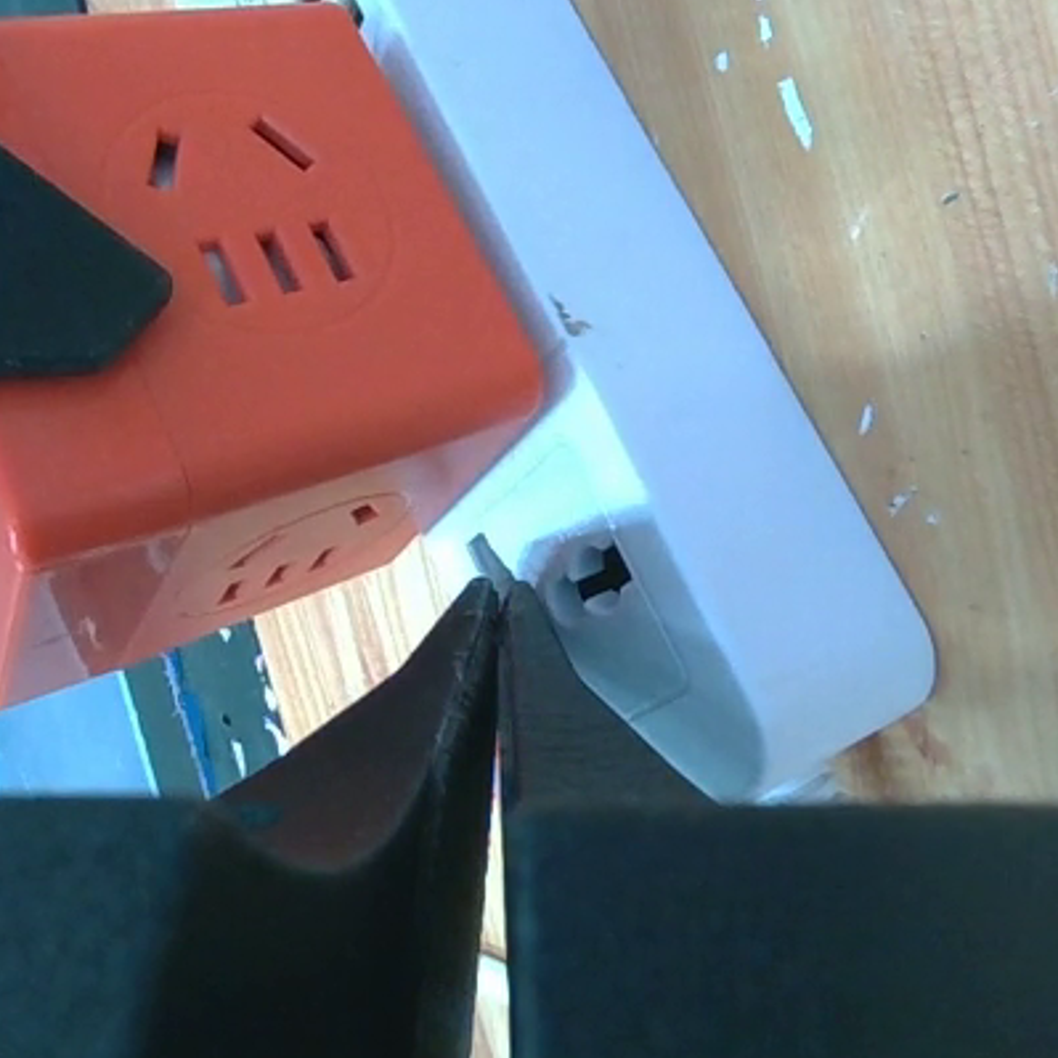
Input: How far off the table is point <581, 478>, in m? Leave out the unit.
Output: 0.03
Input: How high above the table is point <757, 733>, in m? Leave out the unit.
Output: 0.03
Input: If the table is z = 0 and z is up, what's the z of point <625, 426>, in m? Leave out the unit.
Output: 0.03
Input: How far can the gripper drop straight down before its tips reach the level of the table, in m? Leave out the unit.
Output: 0.03
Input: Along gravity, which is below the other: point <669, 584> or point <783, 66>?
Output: point <783, 66>
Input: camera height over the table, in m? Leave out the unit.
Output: 0.12
